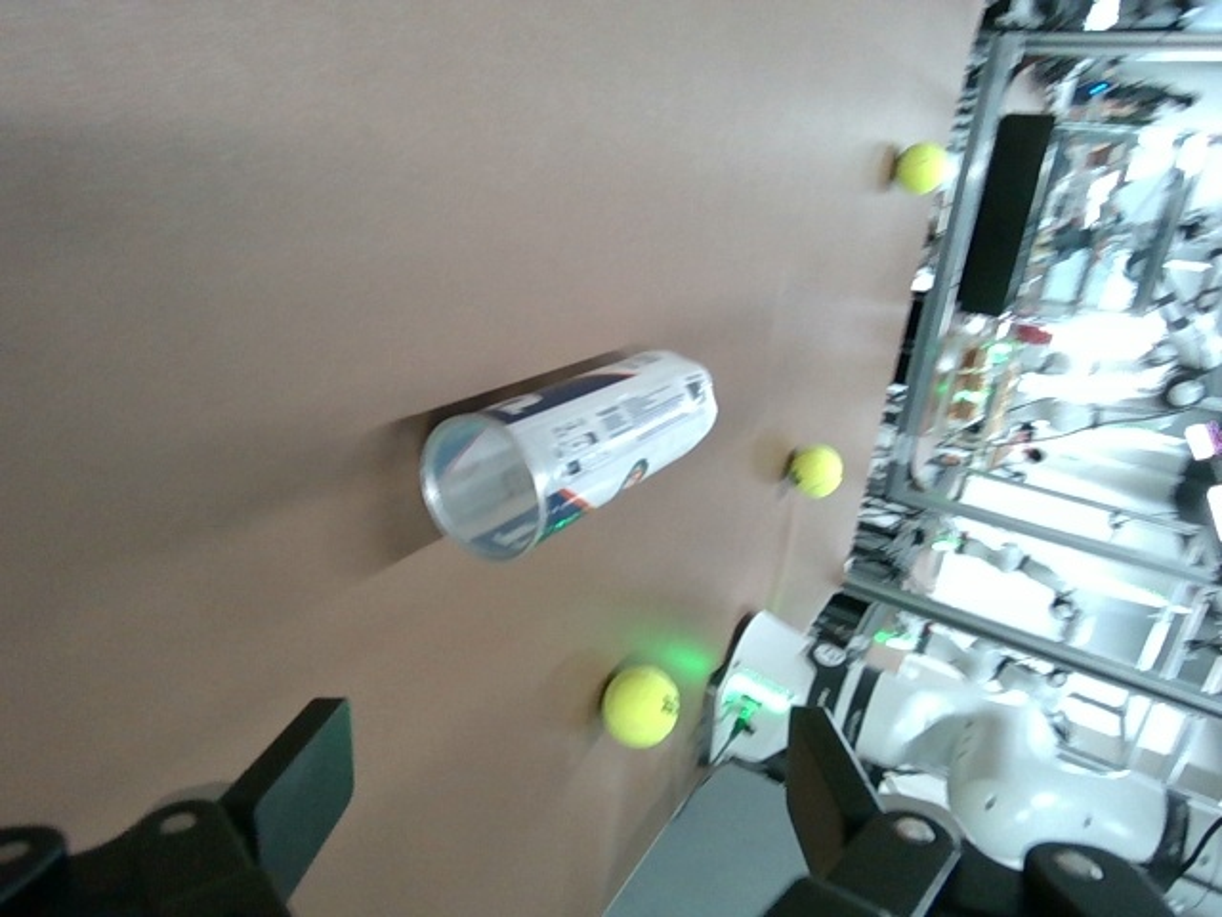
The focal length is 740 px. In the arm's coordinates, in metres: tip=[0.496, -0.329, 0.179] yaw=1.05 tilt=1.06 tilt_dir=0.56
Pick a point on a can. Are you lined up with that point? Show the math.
Can: pixel (545, 469)
Spot straight below the gripper: (126, 514)
Error right in the picture: about 0.155 m
Error up in the picture: about -0.040 m (measured parallel to the ground, though from here the point appears above the landing spot)
Picture right, in the arm's axes = (cos(yaw), sin(yaw)) = (cos(1.05), sin(1.05)) = (0.498, 0.867)
Picture up, in the arm's axes = (-sin(yaw), cos(yaw)) = (-0.867, 0.498)
Move = error right * picture right + error up * picture up = 0.155 * (0.498, 0.867) + (-0.040) * (-0.867, 0.498) = (0.112, 0.114) m
New position = tip + move = (0.496, -0.329) + (0.112, 0.114) = (0.608, -0.215) m
Length of the move = sqrt(0.112^2 + 0.114^2) = 0.160 m
Lined up (within 0.02 m)? 0.160 >= 0.02, so no
